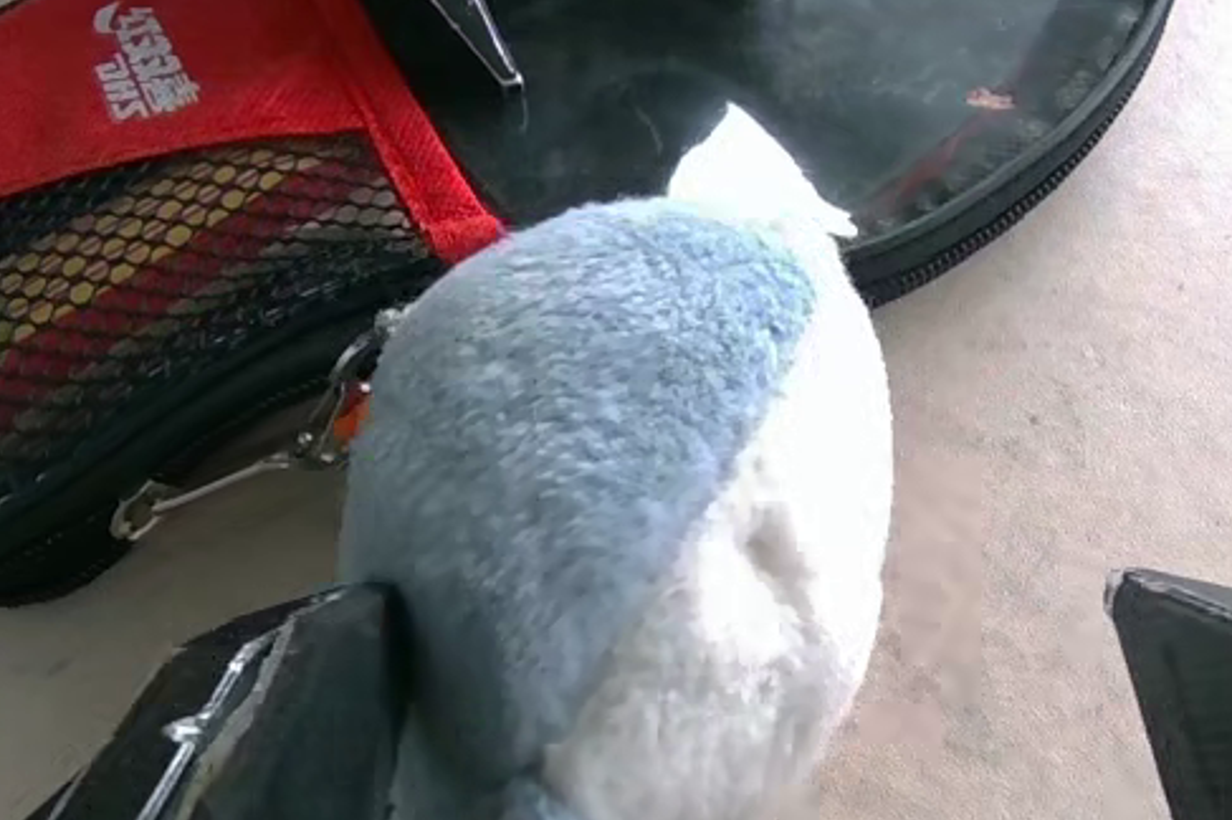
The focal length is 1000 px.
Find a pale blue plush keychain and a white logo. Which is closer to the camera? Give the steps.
Pale blue plush keychain: pixel (621, 474), depth ≈ 8.8 cm
White logo: pixel (142, 82), depth ≈ 16.5 cm
Depths: 8.8 < 16.5
Answer: pale blue plush keychain
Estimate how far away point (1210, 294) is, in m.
0.158
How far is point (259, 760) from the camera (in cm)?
6.4
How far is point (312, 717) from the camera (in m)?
0.071
